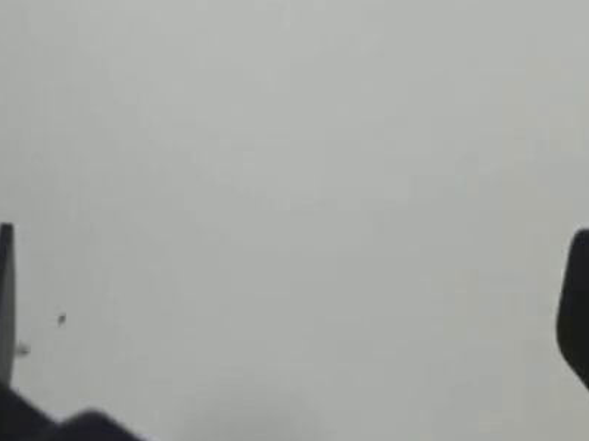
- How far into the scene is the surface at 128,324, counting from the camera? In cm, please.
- 32.4 cm
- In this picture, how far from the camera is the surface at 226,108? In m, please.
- 0.288 m
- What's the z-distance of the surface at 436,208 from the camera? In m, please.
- 0.317 m
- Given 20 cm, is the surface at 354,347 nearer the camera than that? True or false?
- false
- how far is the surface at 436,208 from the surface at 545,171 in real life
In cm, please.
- 3.2 cm
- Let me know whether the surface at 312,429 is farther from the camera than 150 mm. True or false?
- true
